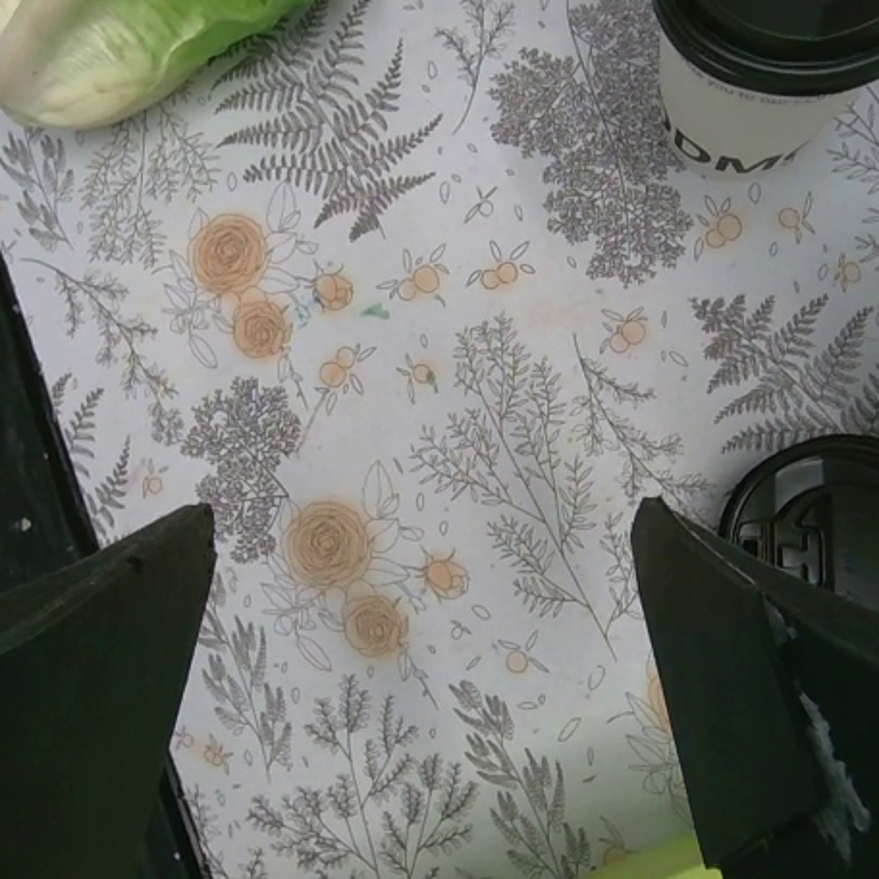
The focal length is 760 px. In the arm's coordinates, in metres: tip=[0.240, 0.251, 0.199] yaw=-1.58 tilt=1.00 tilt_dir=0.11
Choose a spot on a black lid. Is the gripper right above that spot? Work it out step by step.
Black lid: pixel (851, 513)
Going straight down, the gripper lands at: (507, 517)
Offset right in the picture: about 0.134 m
Offset up in the picture: about 0.002 m
Picture right, in the arm's axes = (cos(yaw), sin(yaw)) = (cos(-1.58), sin(-1.58)) = (-0.009, -1.000)
Picture up, in the arm's axes = (-sin(yaw), cos(yaw)) = (1.000, -0.009)
Move = offset right * picture right + offset up * picture up = 0.134 * (-0.009, -1.000) + 0.002 * (1.000, -0.009) = (0.001, -0.134) m
Target = tip + move = (0.240, 0.251) + (0.001, -0.134) = (0.241, 0.117) m
Distance to move = sqrt(0.001^2 + (-0.134)^2) = 0.134 m
Lined up (within 0.02 m)? 0.134 >= 0.02, so no
